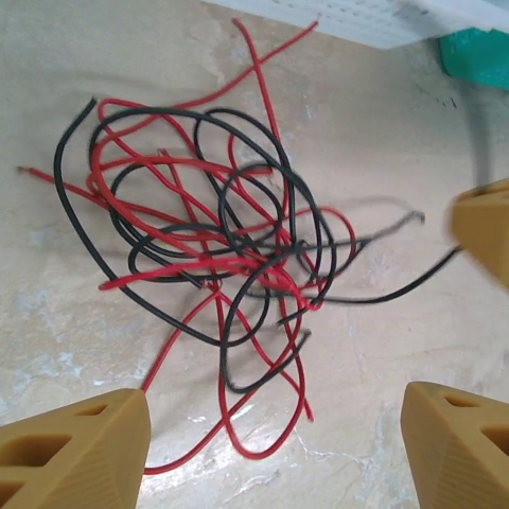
Query: Swinging the camera to the left, is the white basket at x=380, y=23 lost from view earlier or later than the middle of the current shot?
Result: earlier
Query: If the wrist turned the camera away from the white basket at x=380, y=23, would it be turning left or right?
Result: left
